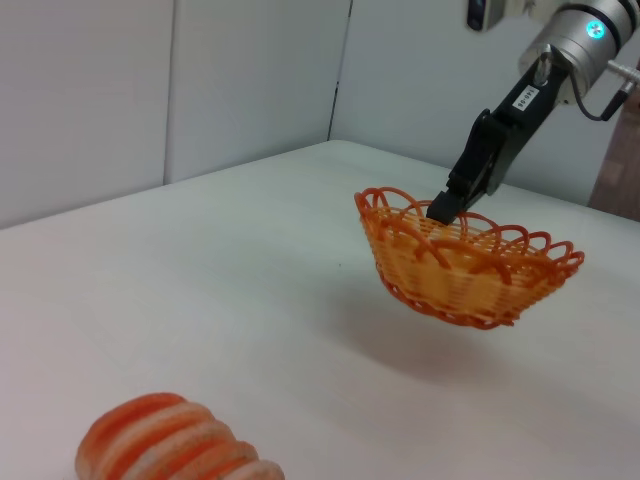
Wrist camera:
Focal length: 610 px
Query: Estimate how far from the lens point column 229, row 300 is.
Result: I'd estimate 17.1 inches.
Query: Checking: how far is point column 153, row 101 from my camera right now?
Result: Around 22.1 inches.
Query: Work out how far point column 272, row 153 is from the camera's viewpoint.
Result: Somewhere near 30.7 inches.
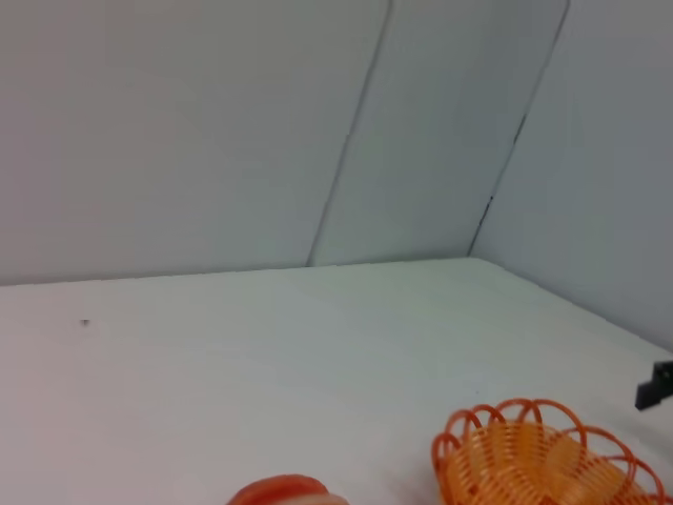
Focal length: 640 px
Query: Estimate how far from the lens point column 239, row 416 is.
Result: I'd estimate 14.8 inches.
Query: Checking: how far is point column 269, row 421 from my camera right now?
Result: Around 15.0 inches.
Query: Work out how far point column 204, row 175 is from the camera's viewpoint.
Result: Somewhere near 19.4 inches.
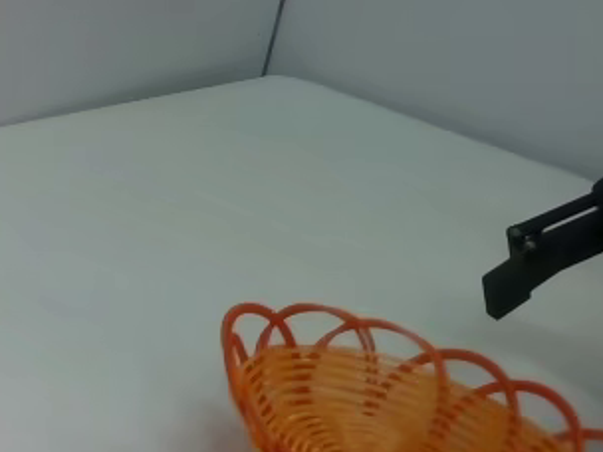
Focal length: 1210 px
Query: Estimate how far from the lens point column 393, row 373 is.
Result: I'd estimate 16.9 inches.
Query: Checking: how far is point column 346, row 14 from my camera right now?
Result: Around 35.9 inches.
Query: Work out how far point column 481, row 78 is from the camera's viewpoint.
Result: Somewhere near 34.8 inches.
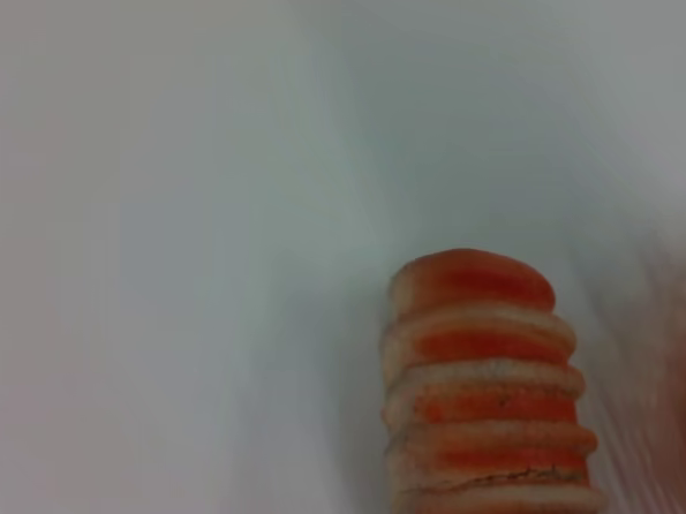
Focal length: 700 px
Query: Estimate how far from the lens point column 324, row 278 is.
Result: I'd estimate 9.8 inches.
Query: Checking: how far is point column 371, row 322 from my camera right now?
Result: Around 9.8 inches.
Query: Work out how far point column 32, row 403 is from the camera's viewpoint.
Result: Somewhere near 8.1 inches.
